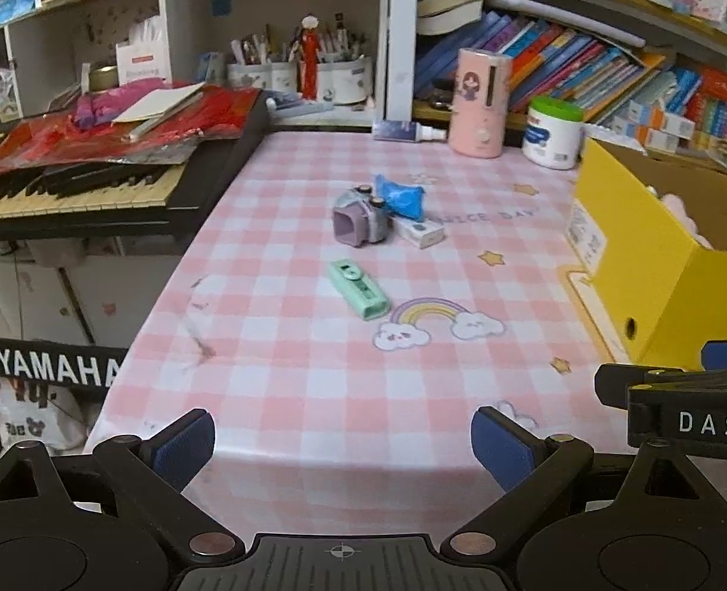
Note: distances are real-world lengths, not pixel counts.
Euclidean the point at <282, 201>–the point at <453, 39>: 47 cm.
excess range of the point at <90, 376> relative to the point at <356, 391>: 52 cm.
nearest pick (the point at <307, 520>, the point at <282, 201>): The point at <307, 520>.
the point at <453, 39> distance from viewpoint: 69 cm.
